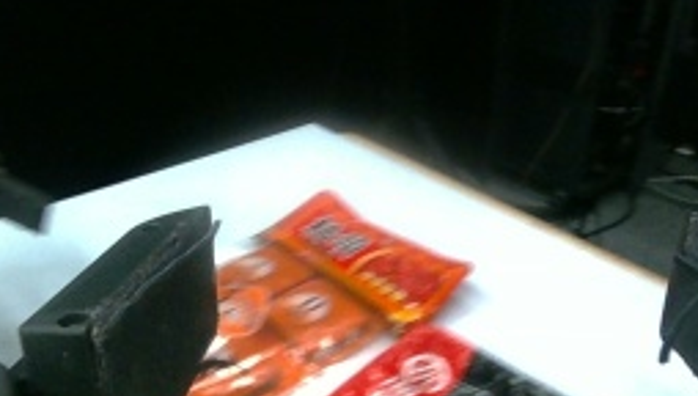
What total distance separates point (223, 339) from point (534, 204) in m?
1.56

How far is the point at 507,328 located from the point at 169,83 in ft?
3.55

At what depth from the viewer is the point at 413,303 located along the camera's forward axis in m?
0.45

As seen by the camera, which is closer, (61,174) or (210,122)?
(61,174)

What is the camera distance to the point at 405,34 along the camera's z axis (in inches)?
63.77

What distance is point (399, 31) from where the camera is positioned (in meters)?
1.62

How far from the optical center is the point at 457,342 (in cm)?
37.8

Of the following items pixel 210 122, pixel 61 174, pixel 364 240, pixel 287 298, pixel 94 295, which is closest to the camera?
pixel 94 295

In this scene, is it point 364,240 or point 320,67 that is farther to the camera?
point 320,67

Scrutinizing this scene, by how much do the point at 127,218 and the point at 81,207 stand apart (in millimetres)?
61

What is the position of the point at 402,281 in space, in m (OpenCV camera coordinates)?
(0.043, 0.066, 0.468)

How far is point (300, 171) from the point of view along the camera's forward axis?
2.210ft

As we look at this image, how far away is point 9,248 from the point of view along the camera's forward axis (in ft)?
1.79

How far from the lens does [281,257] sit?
492 mm

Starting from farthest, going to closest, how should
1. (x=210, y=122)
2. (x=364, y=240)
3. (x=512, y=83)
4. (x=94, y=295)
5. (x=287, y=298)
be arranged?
1. (x=512, y=83)
2. (x=210, y=122)
3. (x=364, y=240)
4. (x=287, y=298)
5. (x=94, y=295)

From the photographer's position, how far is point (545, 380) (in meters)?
0.39

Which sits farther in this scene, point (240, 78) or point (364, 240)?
point (240, 78)

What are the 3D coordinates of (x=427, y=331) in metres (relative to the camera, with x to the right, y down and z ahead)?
(0.052, 0.088, 0.389)

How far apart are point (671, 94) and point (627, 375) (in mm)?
1365

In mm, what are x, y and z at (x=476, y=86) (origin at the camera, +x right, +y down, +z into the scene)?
(350, -302, 1621)

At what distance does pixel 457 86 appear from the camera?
166.7 cm

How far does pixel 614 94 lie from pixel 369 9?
0.81m

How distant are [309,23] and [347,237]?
1.10 m
